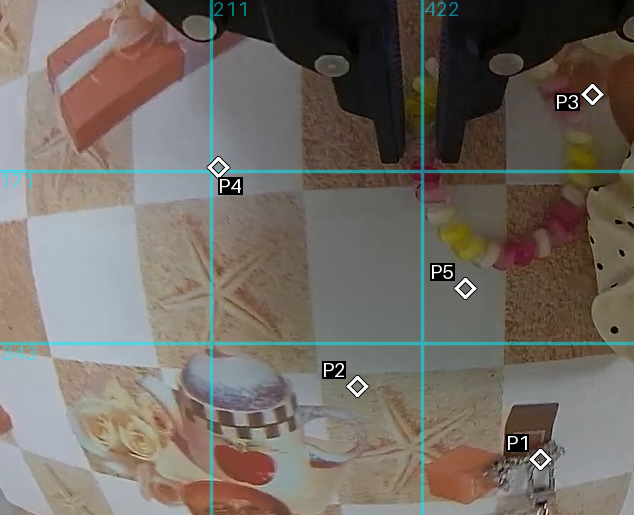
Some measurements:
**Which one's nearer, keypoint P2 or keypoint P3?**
For keypoint P2 versus keypoint P3, closer to the camera is keypoint P3.

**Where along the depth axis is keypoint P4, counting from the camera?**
The depth of keypoint P4 is 146 millimeters.

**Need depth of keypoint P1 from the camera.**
As far as I can tell, keypoint P1 is 146 millimeters from the camera.

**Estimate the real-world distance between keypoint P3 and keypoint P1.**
The vector from keypoint P3 to keypoint P1 has a length of 143 millimeters.

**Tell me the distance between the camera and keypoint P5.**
Relative to the camera, keypoint P5 sits at a depth of 139 millimeters.

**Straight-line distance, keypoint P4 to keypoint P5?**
Going straight from keypoint P4 to keypoint P5 covers 94 millimeters.

